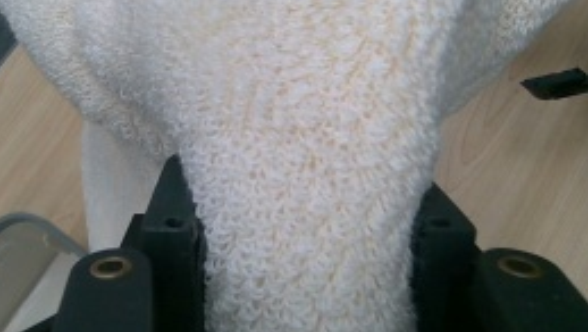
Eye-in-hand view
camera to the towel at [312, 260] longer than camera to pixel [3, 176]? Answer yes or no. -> no
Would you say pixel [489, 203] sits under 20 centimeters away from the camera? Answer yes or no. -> no
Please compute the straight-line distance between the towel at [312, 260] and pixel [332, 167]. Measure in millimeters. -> 15
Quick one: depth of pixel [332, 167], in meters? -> 0.08
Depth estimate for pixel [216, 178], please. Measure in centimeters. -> 8
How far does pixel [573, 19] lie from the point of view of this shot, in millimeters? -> 463
